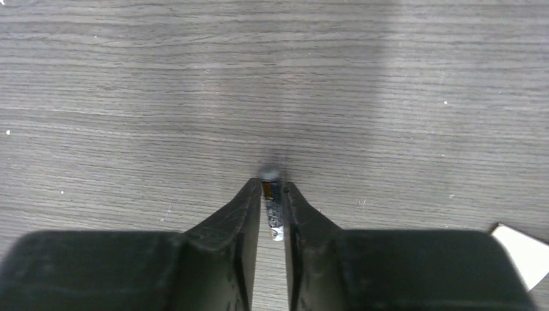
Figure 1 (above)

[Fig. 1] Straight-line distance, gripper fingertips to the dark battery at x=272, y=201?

The dark battery at x=272, y=201 lies roughly 0.3 inches from the fingertips.

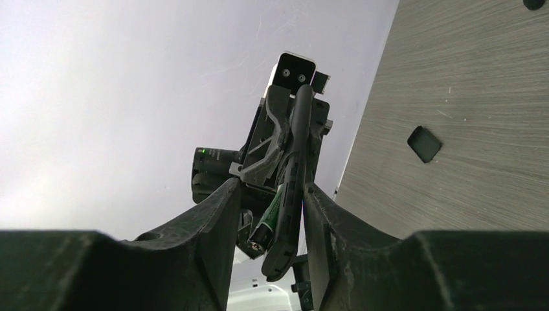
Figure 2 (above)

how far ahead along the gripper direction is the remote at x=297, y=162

Measured along the approach axis, the fingertips are short of the remote at x=297, y=162 by 0.7 inches.

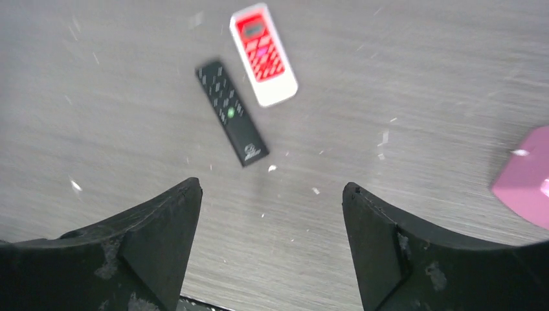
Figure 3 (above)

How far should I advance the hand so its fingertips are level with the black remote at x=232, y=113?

Looking down the gripper's axis, the fingertips are behind the black remote at x=232, y=113 by 7.7 inches.

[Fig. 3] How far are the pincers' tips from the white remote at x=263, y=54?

The gap from the gripper tips to the white remote at x=263, y=54 is around 10.5 inches.

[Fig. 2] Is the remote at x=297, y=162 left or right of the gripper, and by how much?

In the left-right direction, the remote at x=297, y=162 is displaced from the claw by 0.6 inches to the right.

